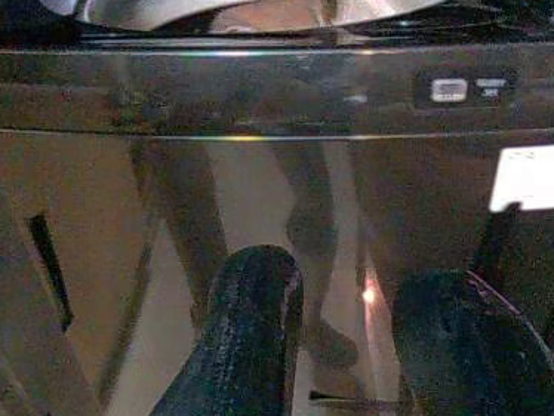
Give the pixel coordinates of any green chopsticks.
I can't see the green chopsticks here.
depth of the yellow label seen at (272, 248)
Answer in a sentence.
I can't see the yellow label here.
